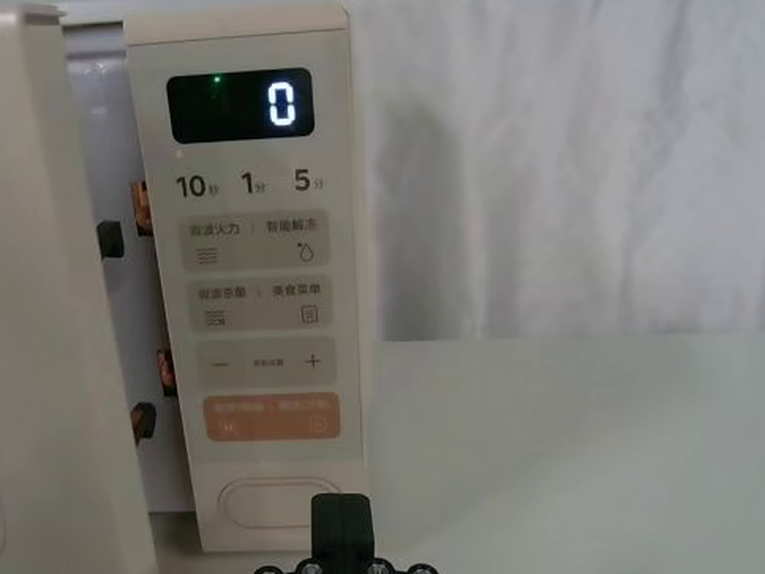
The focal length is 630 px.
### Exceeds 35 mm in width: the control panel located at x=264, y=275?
Yes

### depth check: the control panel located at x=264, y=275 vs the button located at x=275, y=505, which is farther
button

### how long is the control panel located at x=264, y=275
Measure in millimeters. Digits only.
237

